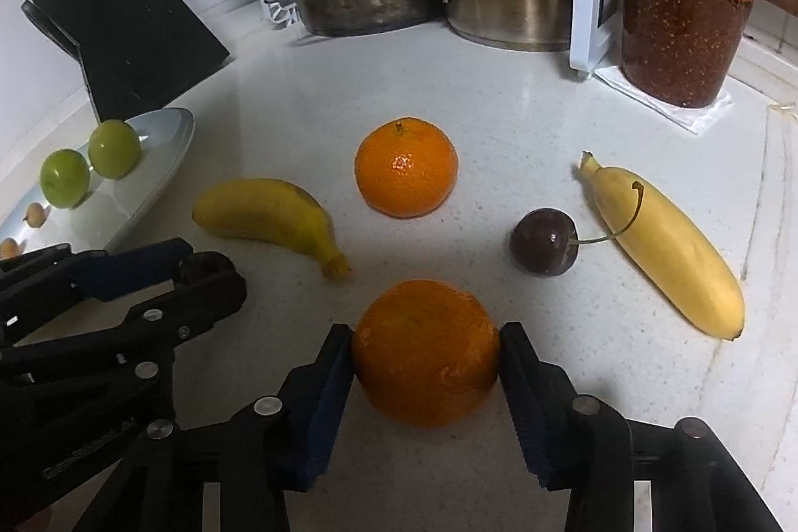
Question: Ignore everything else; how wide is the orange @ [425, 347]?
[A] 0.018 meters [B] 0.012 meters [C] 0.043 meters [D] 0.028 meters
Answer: C

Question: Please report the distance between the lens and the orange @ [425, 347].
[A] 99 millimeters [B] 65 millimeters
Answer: A

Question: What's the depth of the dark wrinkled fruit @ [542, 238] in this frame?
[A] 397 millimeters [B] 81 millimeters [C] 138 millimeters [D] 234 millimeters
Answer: C

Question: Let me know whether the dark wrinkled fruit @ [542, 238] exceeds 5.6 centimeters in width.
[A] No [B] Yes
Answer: A

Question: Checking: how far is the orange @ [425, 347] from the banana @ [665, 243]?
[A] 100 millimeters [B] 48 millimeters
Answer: A

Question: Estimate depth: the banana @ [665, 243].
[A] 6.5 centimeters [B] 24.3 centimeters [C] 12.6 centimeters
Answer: C

